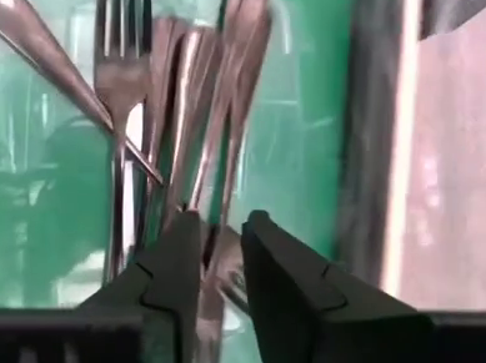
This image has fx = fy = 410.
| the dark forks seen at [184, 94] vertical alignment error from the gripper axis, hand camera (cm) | up: 1.9 |
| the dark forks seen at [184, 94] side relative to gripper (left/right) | left |
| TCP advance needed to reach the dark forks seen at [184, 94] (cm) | 8.7 |
